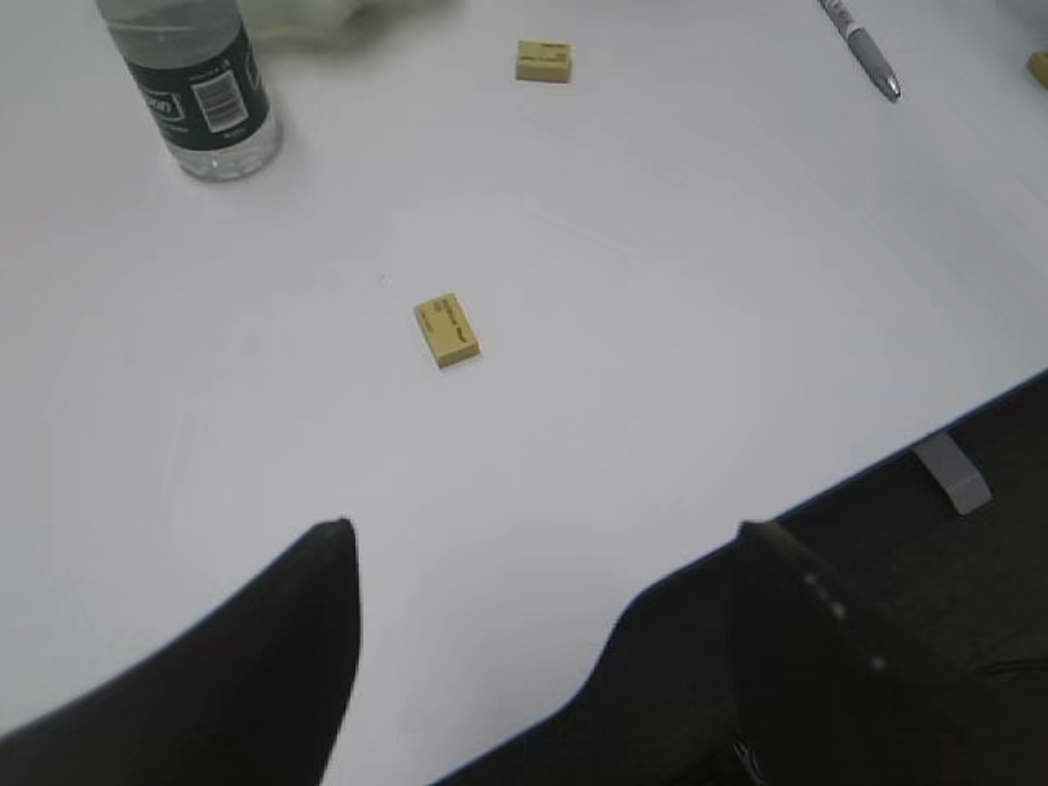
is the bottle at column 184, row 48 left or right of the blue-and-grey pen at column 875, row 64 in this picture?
left
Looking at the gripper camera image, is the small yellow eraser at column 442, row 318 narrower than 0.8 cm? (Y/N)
N
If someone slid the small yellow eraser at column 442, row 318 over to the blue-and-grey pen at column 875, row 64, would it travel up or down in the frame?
up
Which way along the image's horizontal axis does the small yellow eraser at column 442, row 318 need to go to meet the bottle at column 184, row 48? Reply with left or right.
left
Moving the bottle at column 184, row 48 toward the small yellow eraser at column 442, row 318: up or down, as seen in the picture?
down
